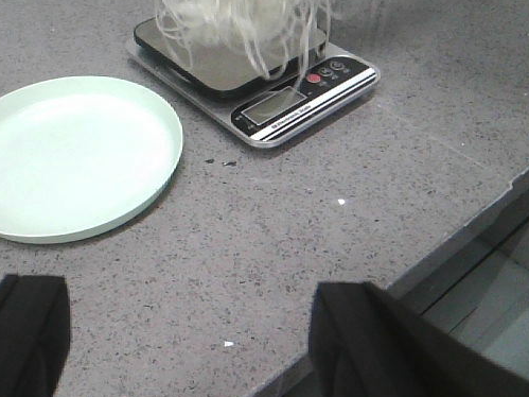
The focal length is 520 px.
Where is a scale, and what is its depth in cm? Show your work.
Location: (265, 113)
Edge pixels: (160, 80), (366, 92)
Apparent size = √((366 - 160)² + (92 - 80)²) = 206 px
Physical size ≈ 17.6 cm
Depth = focal length × physical size / apparent size = 520 × 17.6 / 206 = 44.4 cm
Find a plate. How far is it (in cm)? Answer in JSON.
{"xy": [63, 158], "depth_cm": 41.7}
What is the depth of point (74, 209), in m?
0.378
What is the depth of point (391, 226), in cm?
35.7
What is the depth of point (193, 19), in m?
0.407
